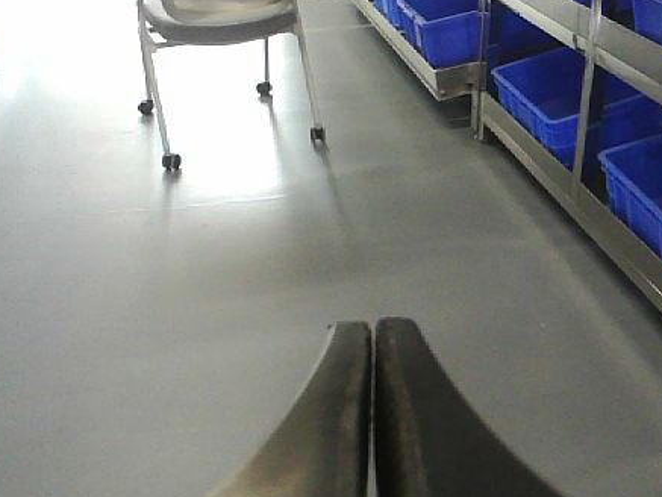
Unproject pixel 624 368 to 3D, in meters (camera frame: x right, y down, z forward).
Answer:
(0.582, 0.238, 1.493)

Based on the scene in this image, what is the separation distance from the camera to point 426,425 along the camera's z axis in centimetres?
8.6

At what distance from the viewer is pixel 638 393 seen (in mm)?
1432

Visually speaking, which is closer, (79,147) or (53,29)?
(79,147)

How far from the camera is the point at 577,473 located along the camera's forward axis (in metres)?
1.28

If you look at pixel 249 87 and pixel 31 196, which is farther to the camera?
pixel 249 87

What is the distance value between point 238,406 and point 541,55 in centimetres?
136.1

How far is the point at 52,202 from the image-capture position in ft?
7.41

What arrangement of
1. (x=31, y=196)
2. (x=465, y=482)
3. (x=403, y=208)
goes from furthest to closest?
(x=31, y=196), (x=403, y=208), (x=465, y=482)

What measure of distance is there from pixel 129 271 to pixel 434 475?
191.3 cm

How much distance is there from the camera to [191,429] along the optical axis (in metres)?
1.44

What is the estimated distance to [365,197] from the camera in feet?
7.15

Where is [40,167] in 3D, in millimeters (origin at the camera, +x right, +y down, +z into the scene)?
(-942, -266, 2480)

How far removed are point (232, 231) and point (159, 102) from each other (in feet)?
1.93

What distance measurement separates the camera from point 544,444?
133.9cm

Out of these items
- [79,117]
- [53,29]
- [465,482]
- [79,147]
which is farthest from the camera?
[53,29]

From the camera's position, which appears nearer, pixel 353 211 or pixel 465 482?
pixel 465 482

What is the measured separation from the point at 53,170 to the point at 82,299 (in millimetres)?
789

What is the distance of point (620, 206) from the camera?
162.0 centimetres

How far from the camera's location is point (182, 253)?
1974 millimetres

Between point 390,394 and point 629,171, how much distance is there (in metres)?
1.69

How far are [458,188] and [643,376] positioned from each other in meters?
0.87

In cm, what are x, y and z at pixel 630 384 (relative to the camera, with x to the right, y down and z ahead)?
(57.7, 26.1, 145.4)
